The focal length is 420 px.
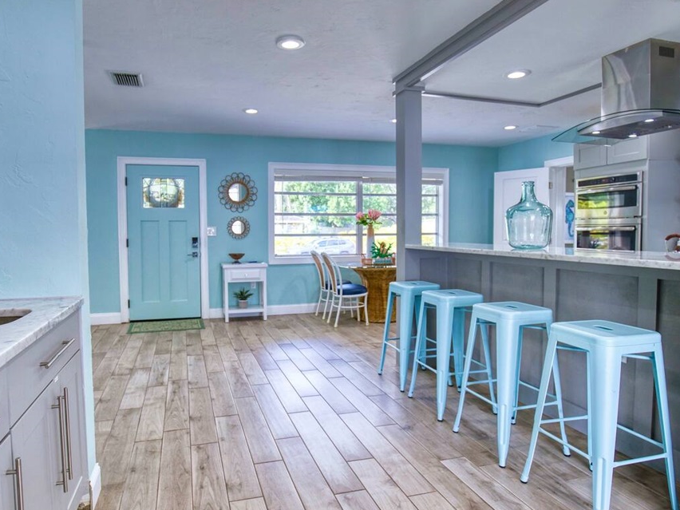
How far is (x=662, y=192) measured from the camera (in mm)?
4400

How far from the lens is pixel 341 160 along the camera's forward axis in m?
5.99

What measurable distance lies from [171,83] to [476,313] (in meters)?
2.91

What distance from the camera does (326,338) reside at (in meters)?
4.59

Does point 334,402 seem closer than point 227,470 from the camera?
No

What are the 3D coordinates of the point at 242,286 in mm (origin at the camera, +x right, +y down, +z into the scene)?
(-1336, 414, 5575)

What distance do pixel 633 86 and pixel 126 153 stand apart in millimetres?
4892

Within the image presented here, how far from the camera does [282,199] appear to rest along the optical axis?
227 inches

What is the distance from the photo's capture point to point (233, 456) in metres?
2.18

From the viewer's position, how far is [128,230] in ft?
16.3

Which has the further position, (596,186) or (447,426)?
(596,186)

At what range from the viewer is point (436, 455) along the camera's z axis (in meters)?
2.29

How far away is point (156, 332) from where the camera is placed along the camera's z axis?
466 cm

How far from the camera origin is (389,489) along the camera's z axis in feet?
6.46

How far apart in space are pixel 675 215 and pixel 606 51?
211cm

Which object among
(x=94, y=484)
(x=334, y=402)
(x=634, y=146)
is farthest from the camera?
(x=634, y=146)

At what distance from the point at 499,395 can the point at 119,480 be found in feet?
6.16

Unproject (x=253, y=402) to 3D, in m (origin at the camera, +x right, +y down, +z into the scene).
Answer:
(-0.60, 1.00, 2.85)

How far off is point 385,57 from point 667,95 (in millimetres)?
1699

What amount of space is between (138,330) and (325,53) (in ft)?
12.0

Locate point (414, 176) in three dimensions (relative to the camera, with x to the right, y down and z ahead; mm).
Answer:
(588, -647, 3555)

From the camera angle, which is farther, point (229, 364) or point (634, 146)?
point (634, 146)

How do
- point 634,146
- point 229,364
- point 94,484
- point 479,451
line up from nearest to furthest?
point 94,484, point 479,451, point 229,364, point 634,146
